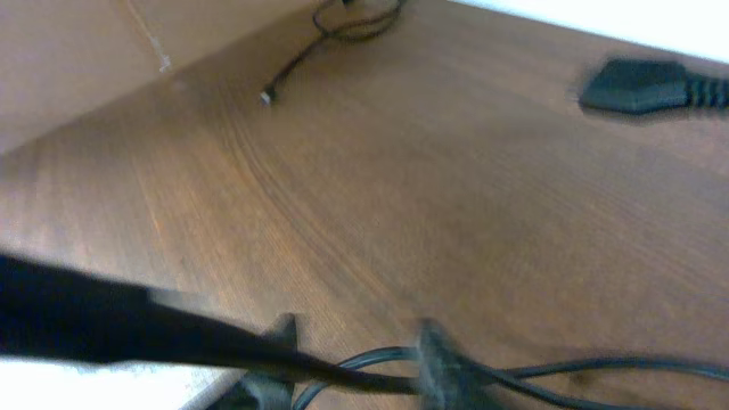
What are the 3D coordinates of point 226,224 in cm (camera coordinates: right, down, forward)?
(-12.8, 2.0, 35.0)

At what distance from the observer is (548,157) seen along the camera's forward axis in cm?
31.8

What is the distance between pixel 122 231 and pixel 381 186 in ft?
0.89

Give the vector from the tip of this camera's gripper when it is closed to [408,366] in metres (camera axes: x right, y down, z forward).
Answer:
(0.029, 0.066, 0.135)

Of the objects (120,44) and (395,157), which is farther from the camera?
(120,44)

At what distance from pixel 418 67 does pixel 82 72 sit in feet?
1.68

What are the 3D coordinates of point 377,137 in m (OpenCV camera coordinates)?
(0.017, -0.069, 0.388)

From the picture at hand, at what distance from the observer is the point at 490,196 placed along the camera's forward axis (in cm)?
30.4

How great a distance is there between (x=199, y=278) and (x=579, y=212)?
30.8 cm

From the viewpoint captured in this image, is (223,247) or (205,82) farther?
(205,82)

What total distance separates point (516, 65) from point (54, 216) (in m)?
0.56

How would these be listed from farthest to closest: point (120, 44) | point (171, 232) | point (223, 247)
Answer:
point (120, 44)
point (171, 232)
point (223, 247)

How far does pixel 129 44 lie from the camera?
0.58 meters

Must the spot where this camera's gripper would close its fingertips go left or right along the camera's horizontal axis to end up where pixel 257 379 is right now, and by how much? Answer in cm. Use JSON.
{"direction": "left", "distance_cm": 1.8}

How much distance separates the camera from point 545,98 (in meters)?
0.37

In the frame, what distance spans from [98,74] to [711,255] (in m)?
0.76

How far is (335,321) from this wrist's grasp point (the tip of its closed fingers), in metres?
0.17

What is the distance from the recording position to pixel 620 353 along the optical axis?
20.8cm

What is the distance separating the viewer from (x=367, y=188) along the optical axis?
1.121 feet

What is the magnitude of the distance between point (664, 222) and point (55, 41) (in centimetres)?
74.8

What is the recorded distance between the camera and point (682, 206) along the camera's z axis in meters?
0.26

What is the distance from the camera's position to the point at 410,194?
1.064 feet

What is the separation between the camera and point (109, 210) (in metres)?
0.41

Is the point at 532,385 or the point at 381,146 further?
the point at 381,146

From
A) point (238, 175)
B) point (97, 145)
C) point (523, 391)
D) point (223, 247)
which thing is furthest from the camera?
point (97, 145)

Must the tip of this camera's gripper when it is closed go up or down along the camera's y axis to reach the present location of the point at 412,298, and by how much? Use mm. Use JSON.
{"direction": "down", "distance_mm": 32}

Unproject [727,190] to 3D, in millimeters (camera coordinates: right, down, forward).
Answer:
(259, -9, 260)
